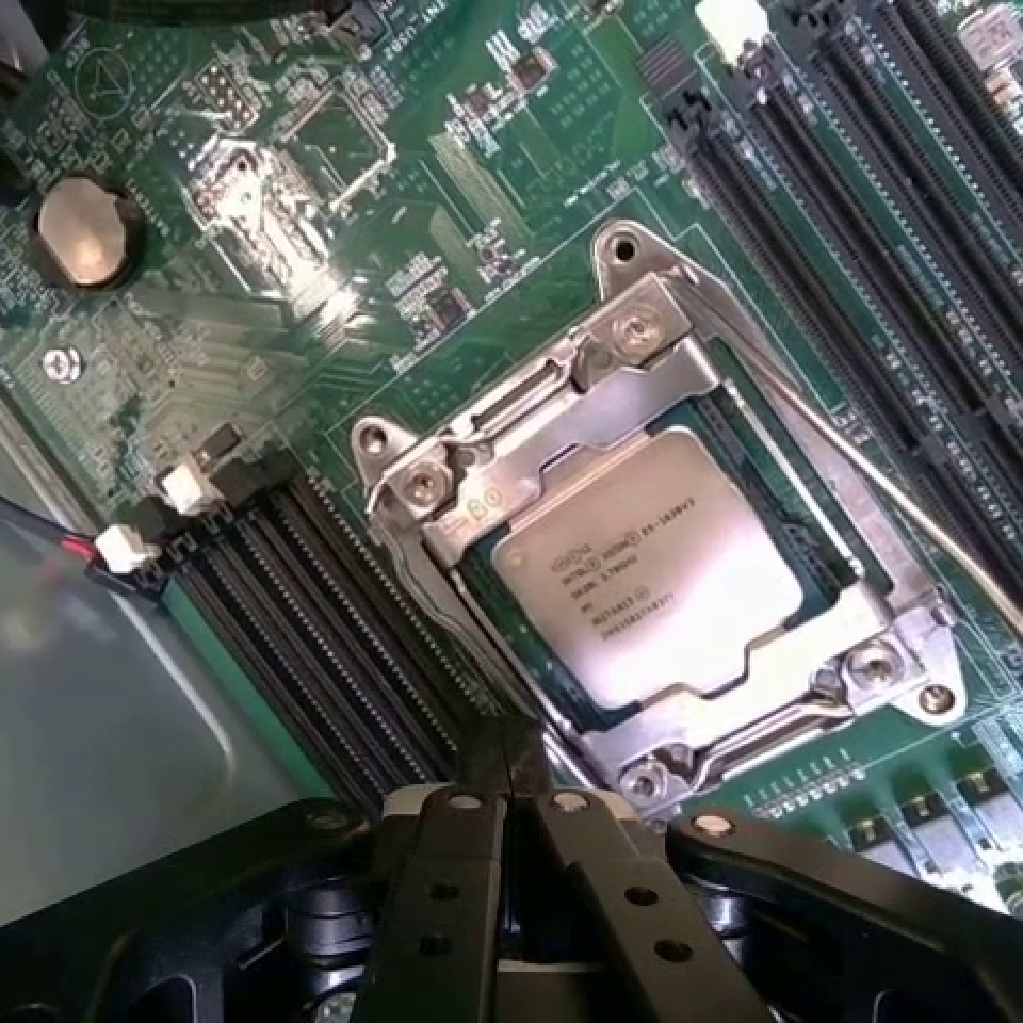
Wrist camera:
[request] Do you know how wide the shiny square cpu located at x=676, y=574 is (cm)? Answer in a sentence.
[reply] The physical width of the shiny square cpu located at x=676, y=574 comes out to 4.4 cm.
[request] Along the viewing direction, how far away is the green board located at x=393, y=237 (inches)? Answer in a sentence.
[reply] In camera coordinates, the green board located at x=393, y=237 has a depth of 6.0 in.
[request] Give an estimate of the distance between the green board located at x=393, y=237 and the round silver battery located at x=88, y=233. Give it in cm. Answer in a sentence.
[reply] A straight line from the green board located at x=393, y=237 to the round silver battery located at x=88, y=233 would be 6.1 cm long.
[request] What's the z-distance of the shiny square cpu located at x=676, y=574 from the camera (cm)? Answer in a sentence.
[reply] From the lens, the shiny square cpu located at x=676, y=574 is about 14.5 cm away.
